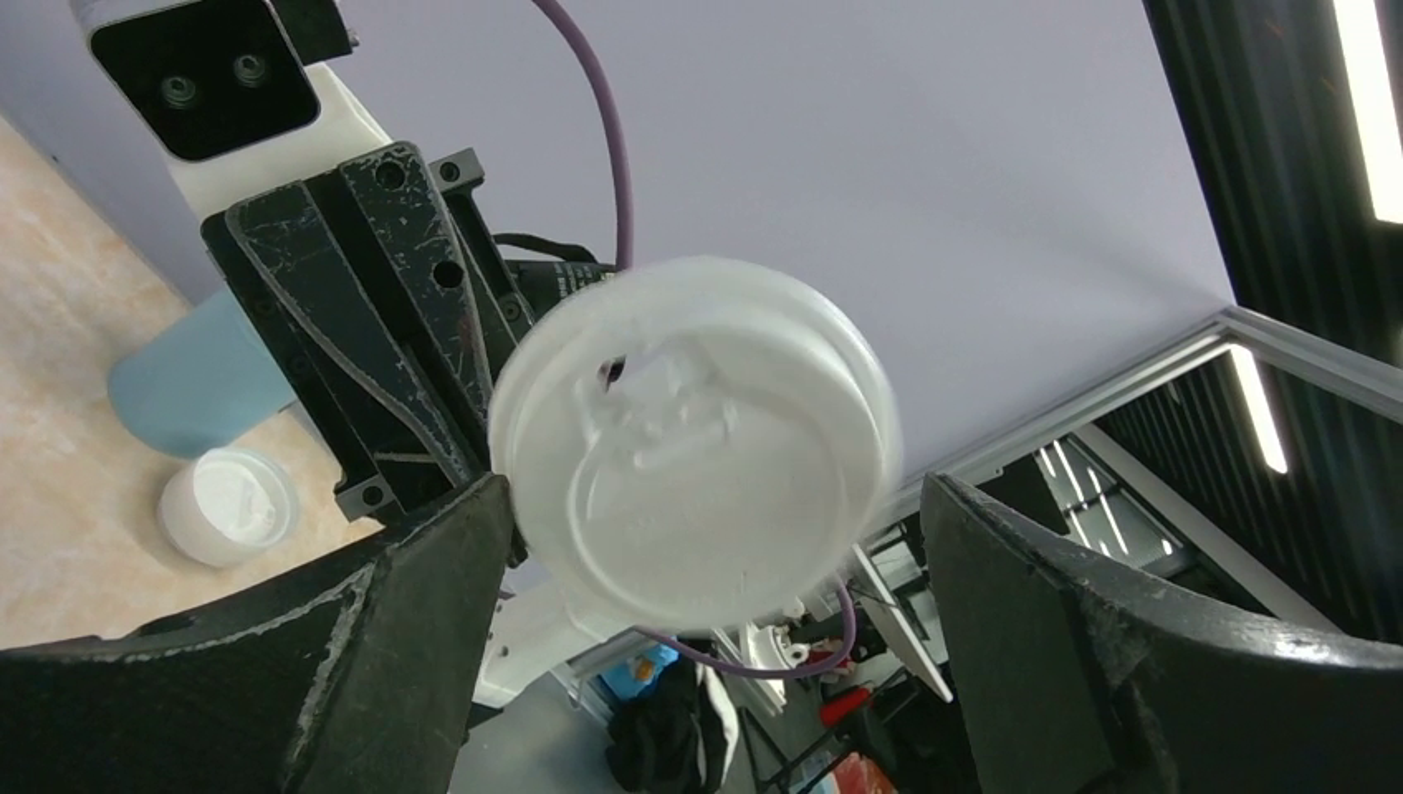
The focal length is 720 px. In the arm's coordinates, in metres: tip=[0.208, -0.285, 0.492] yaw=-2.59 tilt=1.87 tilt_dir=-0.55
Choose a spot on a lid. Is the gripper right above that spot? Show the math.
Lid: pixel (695, 463)
Where the gripper would land: (713, 489)
Error right in the image ≈ -0.007 m
Error up in the image ≈ 0.000 m
Image right, in the arm's axes = (cos(yaw), sin(yaw)) = (cos(-2.59), sin(-2.59)) = (-0.852, -0.524)
Image up, in the arm's axes = (-sin(yaw), cos(yaw)) = (0.524, -0.852)
Move = error right × image right + error up × image up = -0.007 × (-0.852, -0.524) + 0.000 × (0.524, -0.852) = (0.006, 0.004) m
Target = tip + move = (0.208, -0.285) + (0.006, 0.004) = (0.214, -0.281) m
Distance to move = √(0.006² + 0.004²) = 0.007 m
Lined up (within 0.02 m)? 0.007 < 0.02, so yes
